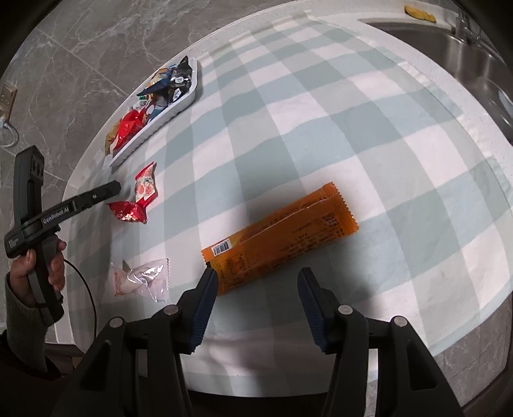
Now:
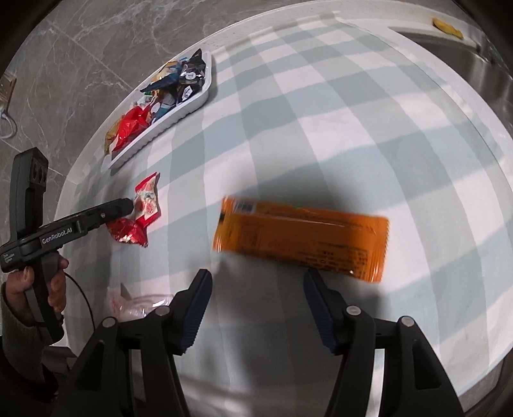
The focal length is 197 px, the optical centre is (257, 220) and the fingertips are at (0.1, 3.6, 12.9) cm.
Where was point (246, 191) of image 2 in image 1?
[225, 165]
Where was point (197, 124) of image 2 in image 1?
[186, 120]
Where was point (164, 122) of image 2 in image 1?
[158, 121]
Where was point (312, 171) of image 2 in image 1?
[276, 143]
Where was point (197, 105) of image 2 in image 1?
[186, 104]
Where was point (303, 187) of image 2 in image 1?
[269, 155]
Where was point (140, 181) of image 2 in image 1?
[139, 171]
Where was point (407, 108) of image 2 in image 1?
[360, 85]
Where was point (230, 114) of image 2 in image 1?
[213, 109]
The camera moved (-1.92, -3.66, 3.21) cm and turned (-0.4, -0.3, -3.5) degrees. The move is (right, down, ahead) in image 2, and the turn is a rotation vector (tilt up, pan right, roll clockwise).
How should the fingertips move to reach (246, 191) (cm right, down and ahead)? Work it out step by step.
In image 1: (225, 165)
Lens distortion: too large to triangulate
Depth: about 16.4 cm
Right of the camera = (x - centre x) * depth / focal length = (246 - 257) * 16.4 / 197 = -0.9 cm
Down from the camera = (y - centre y) * depth / focal length = (191 - 220) * 16.4 / 197 = -2.4 cm
From the fingertips = (right, down, depth) - fingertips = (-0.9, -2.4, 16.4) - (0.1, 3.6, 12.9) = (-1.0, -6.0, 3.5) cm
Would closing now pinch that exact spot? no
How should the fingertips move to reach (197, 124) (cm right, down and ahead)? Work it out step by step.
In image 1: (186, 120)
Lens distortion: too large to triangulate
Depth: about 22.7 cm
Right of the camera: about -7.8 cm
Down from the camera: about -12.6 cm
From the fingertips = (right, down, depth) - fingertips = (-7.8, -12.6, 22.7) - (0.1, 3.6, 12.9) = (-7.9, -16.2, 9.8) cm
Would closing now pinch that exact spot? no
